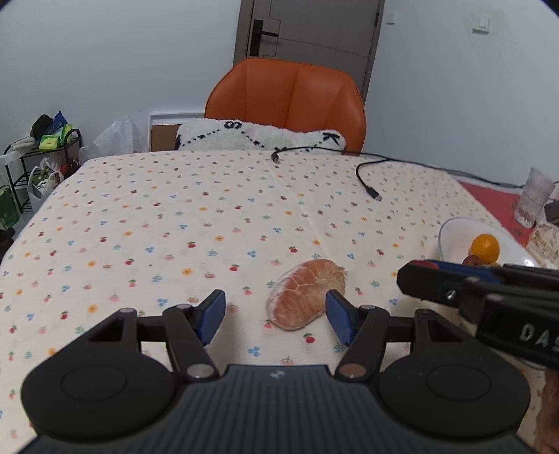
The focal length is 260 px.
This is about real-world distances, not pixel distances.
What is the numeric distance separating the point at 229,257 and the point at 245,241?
1.00 inches

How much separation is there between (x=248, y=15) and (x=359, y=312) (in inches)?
63.31

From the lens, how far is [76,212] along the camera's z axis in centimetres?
22.9

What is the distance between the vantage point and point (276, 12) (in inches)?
42.96

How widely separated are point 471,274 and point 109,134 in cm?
153.8

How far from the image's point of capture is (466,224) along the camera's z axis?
24.7cm

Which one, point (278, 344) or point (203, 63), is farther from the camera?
point (203, 63)

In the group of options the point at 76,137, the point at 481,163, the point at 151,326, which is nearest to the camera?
the point at 151,326

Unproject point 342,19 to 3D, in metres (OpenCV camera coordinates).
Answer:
(0.397, -1.324, 1.159)

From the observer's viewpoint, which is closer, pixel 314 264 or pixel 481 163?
pixel 314 264

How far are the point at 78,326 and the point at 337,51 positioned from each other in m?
1.756

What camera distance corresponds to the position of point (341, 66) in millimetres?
1374

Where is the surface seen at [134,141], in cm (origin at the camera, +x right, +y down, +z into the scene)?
(-79.4, -51.3, 122.3)

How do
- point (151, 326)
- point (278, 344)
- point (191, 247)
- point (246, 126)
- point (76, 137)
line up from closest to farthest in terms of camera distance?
1. point (151, 326)
2. point (278, 344)
3. point (191, 247)
4. point (246, 126)
5. point (76, 137)

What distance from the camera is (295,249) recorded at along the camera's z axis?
23.3 cm

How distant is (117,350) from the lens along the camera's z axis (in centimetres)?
6.1

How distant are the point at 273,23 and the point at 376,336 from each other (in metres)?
1.634

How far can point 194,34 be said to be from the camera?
1.097 metres

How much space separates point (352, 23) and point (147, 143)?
4.844ft

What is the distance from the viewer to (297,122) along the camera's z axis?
759 mm

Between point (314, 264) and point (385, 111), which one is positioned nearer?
point (314, 264)

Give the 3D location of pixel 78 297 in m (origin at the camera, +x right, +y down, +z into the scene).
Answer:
(-0.153, 0.049, 0.152)

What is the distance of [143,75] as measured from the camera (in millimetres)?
1170
